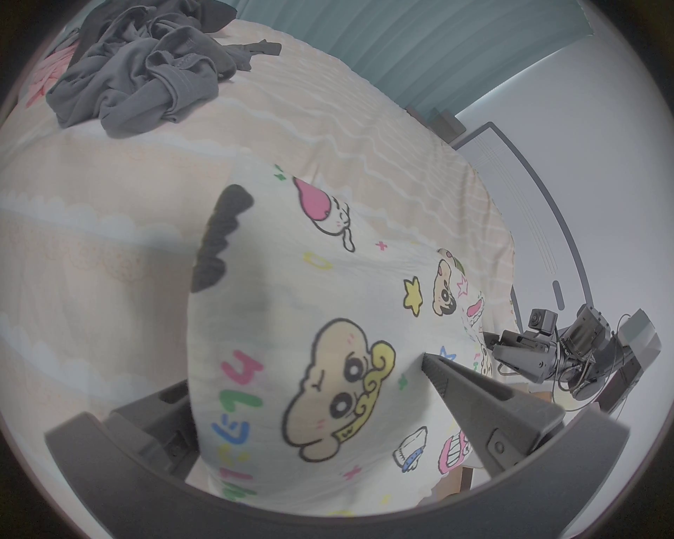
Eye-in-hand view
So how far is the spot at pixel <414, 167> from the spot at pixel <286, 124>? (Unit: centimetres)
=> 30.5 centimetres.
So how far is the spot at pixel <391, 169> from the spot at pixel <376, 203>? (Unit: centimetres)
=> 11.6 centimetres.
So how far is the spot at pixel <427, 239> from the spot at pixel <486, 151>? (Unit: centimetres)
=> 138.0 centimetres.
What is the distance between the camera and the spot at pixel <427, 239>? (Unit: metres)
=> 0.243 metres.
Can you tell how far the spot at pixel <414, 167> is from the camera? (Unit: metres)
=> 0.352 metres.
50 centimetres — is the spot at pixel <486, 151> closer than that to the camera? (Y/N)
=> N.
